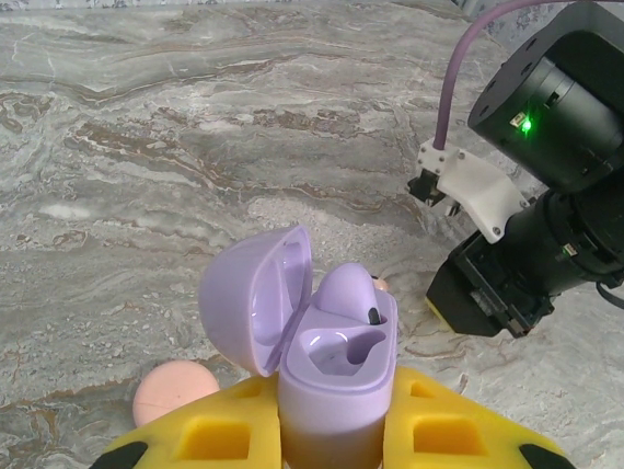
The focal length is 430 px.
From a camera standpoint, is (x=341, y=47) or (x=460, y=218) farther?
(x=341, y=47)

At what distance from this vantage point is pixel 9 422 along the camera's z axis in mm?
240

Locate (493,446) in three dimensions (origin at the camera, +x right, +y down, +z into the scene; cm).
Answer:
(2.6, 3.0, 6.0)

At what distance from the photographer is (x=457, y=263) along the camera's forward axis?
26.8 centimetres

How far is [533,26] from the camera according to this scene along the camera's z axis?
715mm

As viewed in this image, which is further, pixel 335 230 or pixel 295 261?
pixel 335 230

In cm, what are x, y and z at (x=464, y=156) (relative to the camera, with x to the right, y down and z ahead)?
(10.4, -5.3, 29.0)

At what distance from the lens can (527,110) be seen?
18.9 cm

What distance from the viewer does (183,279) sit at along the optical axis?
0.315 metres

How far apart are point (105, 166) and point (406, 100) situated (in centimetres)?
34.8

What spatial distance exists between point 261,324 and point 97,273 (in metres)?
0.262

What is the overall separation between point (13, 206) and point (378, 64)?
43.6 cm

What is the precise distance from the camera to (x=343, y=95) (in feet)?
1.628

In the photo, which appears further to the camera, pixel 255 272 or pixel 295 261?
pixel 295 261

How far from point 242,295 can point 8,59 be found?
455 mm

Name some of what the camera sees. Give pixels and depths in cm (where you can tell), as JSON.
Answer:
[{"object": "open lilac charging case", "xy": [331, 374]}, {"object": "seated earbud", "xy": [347, 294], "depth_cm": 9.1}]

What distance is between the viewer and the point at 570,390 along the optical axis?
0.341 meters

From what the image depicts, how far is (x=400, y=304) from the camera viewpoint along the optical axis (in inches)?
13.75
